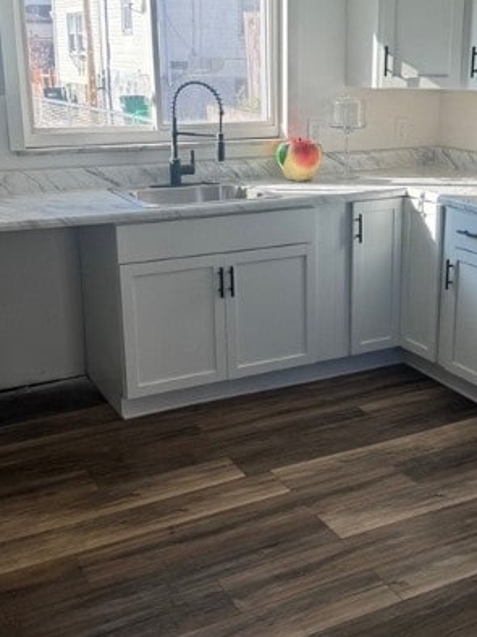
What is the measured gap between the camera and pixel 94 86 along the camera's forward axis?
395 cm

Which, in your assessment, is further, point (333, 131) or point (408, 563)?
point (333, 131)

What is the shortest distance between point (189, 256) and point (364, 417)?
100cm

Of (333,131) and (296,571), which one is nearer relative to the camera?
(296,571)

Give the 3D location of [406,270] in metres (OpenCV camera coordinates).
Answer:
(0.79, -0.22, 4.02)

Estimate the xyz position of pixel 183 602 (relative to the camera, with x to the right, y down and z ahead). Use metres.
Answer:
(-0.15, 0.80, 2.51)

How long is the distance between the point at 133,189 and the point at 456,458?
1.86 meters

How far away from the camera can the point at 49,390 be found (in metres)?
4.04

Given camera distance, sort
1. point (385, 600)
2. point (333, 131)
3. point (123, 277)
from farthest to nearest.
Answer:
point (333, 131) → point (123, 277) → point (385, 600)

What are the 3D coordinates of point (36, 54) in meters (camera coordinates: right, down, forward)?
(-0.86, -1.13, 3.82)

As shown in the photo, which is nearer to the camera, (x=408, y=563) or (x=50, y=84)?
(x=408, y=563)

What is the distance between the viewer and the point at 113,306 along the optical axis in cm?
358

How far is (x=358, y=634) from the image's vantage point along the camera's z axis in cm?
232

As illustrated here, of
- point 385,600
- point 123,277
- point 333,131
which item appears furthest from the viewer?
point 333,131

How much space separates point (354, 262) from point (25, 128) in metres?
1.55

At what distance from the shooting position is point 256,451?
11.2 ft

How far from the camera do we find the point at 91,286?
3850mm

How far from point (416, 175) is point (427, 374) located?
3.31 ft

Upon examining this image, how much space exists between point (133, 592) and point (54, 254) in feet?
5.94

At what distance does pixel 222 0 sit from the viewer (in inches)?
162

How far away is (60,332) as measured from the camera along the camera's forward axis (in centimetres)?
403

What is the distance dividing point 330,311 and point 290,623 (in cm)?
181

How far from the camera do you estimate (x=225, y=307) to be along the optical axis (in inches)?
146
